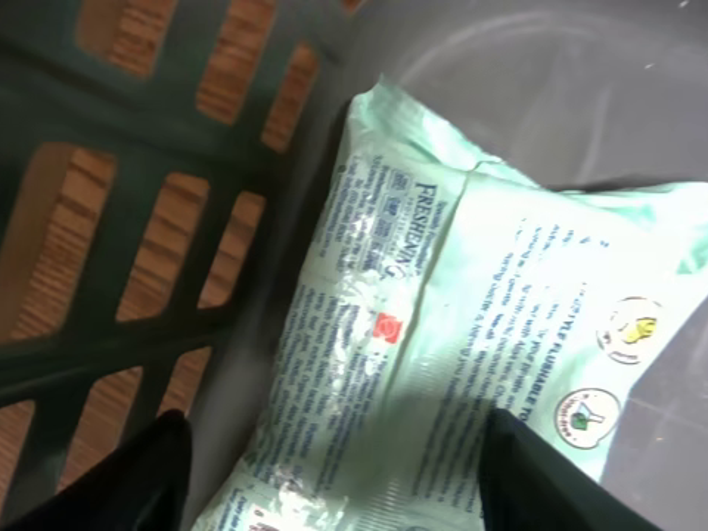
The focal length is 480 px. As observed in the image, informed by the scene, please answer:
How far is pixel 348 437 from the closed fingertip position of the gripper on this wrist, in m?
0.007

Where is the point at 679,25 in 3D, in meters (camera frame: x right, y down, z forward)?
(0.067, -0.050, 0.103)

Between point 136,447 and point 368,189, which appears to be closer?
point 136,447

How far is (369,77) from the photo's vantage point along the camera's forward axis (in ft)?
0.370

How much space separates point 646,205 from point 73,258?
182mm

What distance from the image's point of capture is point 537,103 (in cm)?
11.2

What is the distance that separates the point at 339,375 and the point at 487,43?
3.21 inches

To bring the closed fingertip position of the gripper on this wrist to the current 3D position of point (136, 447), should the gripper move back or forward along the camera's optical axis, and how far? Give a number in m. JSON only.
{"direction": "back", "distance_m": 0.020}

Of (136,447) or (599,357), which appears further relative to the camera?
(599,357)

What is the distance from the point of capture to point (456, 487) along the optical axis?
0.100 meters

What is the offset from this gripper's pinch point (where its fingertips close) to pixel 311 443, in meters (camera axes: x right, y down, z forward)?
(-0.003, 0.003, 0.004)

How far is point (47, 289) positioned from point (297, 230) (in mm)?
118

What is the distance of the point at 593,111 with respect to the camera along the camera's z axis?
0.110 m

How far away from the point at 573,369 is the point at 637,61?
0.068m

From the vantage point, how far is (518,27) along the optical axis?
0.358 ft

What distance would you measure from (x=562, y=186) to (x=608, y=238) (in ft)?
0.067

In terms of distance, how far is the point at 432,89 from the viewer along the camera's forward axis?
0.115 metres

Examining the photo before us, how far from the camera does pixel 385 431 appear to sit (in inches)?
3.95

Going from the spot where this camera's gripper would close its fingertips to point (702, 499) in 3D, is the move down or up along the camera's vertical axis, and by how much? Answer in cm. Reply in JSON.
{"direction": "down", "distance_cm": 1.9}

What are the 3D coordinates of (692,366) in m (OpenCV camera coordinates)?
(0.076, 0.023, 0.111)

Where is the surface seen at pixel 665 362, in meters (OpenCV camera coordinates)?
(0.070, 0.022, 0.111)

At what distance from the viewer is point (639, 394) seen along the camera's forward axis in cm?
11.3

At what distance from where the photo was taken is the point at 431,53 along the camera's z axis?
11.2 cm

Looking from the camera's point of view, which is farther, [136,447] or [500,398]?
[500,398]

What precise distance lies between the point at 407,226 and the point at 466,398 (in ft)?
0.121
